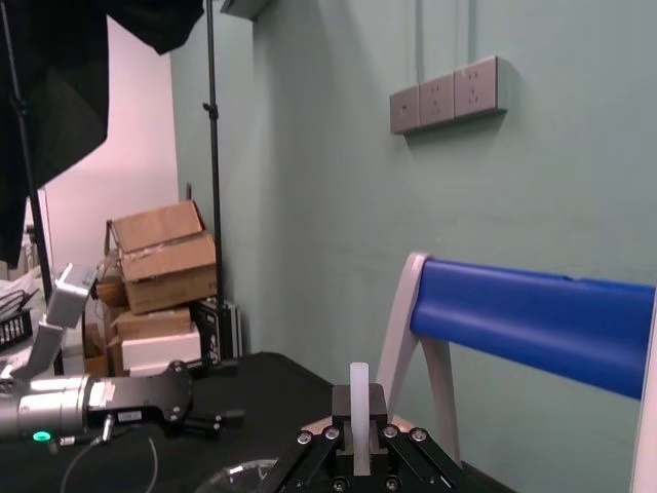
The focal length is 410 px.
How much farther from the viewer is pixel (457, 349) than pixel (616, 167)?
25.7cm
I'd like the distance from the camera to pixel (91, 130).
114.9cm
Tell which is farther away: pixel (396, 347) or pixel (395, 265).
Pixel (395, 265)
Estimate how far pixel (457, 349) lies from pixel (396, 347) in the physical scene.
51.2cm
Calculate the distance from pixel (195, 129) to pixel (395, 265).
168.2cm
